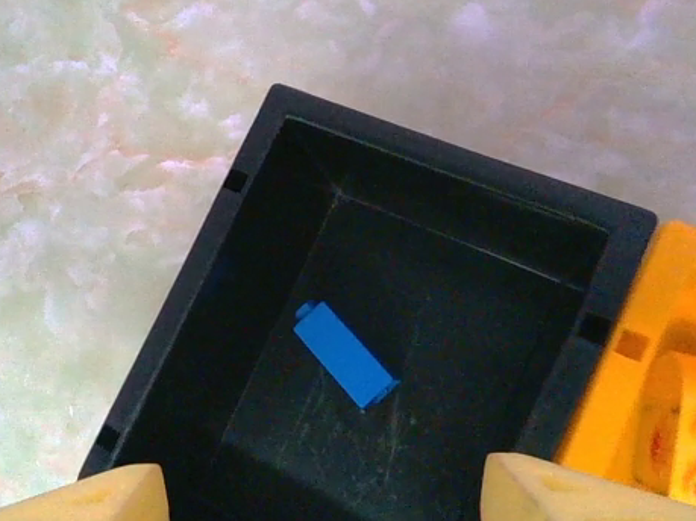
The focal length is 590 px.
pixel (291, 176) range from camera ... 0.208 meters
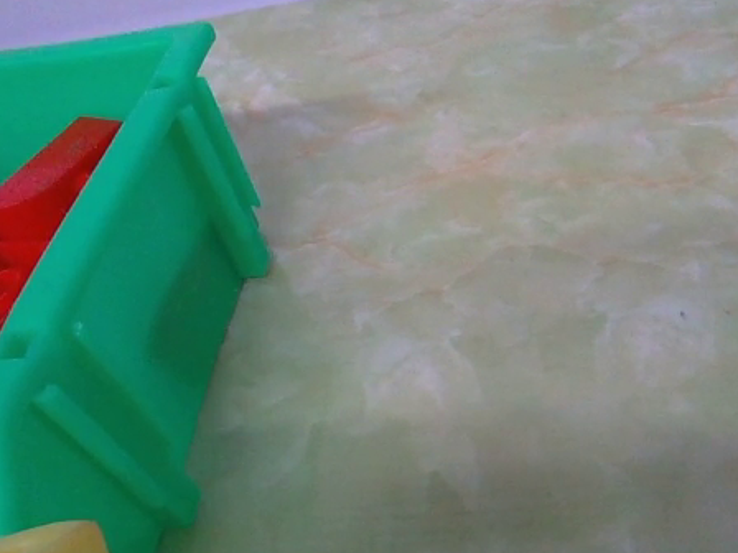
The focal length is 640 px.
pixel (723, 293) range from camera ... 0.185 meters
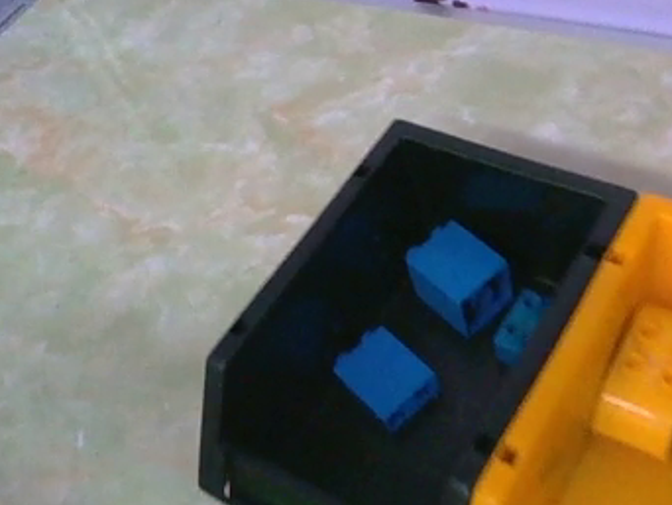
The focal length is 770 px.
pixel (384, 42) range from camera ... 0.524 meters
